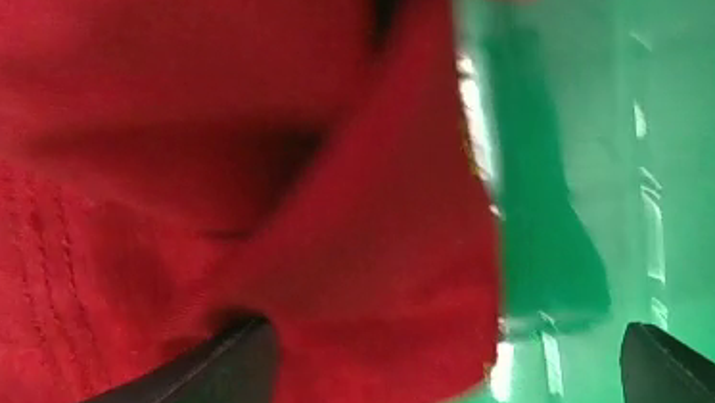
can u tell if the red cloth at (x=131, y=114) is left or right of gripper Easy: left.
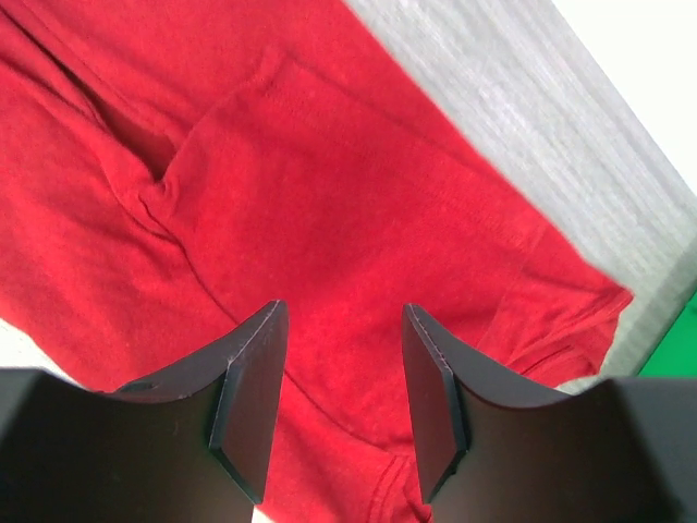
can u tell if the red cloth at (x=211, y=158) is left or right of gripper Easy: left.
